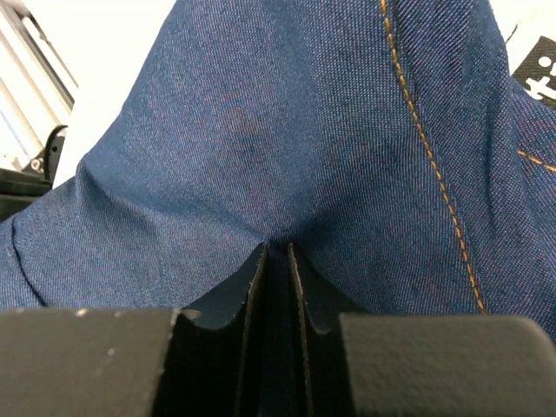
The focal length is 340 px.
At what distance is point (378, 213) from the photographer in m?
0.121

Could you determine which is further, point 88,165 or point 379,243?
point 88,165

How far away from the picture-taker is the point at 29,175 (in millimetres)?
215

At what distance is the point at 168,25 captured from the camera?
0.432ft

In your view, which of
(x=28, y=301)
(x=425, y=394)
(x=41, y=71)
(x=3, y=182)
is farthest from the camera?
(x=41, y=71)

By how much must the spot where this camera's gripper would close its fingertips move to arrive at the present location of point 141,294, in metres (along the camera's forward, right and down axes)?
(0.003, -0.062, 0.021)

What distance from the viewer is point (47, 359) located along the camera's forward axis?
0.105 feet

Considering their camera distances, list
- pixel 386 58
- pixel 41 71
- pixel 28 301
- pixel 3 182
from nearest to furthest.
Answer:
pixel 386 58, pixel 28 301, pixel 3 182, pixel 41 71

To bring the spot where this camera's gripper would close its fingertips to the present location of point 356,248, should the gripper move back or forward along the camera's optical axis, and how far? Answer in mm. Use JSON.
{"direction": "back", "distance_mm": 23}

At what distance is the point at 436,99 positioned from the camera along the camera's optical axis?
0.354 feet

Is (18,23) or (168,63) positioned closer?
(168,63)

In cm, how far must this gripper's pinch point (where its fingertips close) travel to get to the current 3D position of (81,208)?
9.7

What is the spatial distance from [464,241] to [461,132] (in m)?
0.036

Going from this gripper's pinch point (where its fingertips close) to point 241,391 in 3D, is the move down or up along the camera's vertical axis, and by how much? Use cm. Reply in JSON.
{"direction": "down", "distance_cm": 2.0}

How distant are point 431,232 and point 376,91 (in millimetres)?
51

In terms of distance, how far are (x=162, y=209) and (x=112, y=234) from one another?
1.17 inches

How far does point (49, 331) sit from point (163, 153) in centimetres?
11.8

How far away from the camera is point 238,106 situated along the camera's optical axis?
0.425 feet

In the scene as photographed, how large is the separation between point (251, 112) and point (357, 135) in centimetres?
4.1

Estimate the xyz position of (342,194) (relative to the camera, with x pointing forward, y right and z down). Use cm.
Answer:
(12.1, 2.2, -0.6)

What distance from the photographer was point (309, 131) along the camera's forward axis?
12.0 centimetres

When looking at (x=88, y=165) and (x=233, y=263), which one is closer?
(x=233, y=263)

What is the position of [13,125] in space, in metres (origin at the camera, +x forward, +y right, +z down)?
(0.349, -0.279, -0.089)

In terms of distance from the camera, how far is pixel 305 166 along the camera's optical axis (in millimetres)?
123

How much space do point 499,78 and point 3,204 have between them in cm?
24.1

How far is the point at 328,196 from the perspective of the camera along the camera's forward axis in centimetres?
12.2

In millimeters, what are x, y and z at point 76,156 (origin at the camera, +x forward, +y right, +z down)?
(207, -127, -33)
